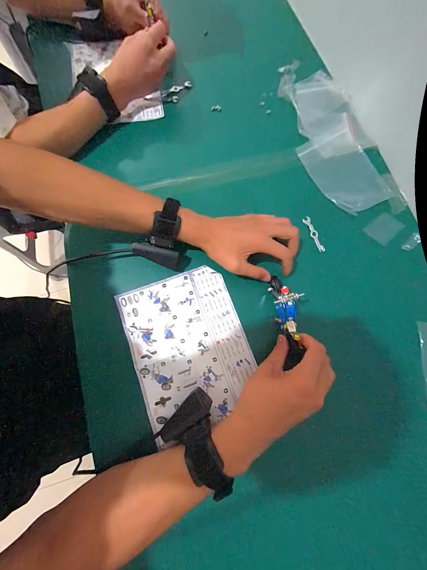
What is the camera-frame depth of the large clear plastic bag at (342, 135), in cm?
41.4
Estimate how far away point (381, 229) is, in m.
0.38
